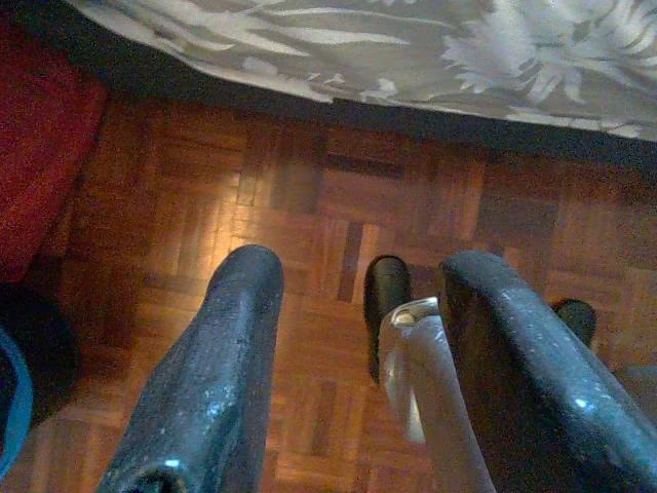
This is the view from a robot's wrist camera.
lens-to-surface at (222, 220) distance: 66.3 cm
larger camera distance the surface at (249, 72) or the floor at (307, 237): The floor at (307, 237)
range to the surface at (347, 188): 66.0 cm
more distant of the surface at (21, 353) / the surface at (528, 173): The surface at (528, 173)
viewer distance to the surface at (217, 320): 6.7 cm
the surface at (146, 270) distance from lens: 66.8 cm
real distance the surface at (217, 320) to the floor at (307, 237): 59.8 cm
